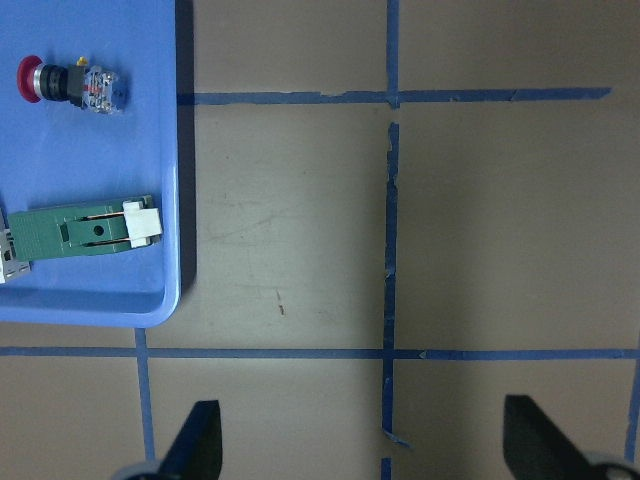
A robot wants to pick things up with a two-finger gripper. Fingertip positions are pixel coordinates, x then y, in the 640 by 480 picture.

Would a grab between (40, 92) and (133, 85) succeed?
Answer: No

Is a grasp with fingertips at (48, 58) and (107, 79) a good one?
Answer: No

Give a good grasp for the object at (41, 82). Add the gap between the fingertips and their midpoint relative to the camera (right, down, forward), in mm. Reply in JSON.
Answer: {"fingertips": [[72, 118], [76, 52]], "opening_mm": 55, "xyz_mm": [-214, -131, 395]}

